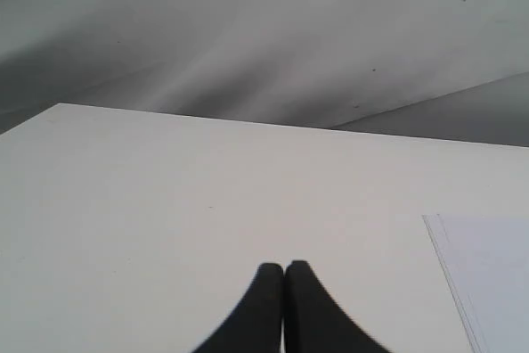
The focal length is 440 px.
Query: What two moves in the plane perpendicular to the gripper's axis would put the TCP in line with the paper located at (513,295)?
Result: 20.3 cm right, then 14.7 cm down
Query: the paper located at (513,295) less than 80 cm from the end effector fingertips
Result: yes
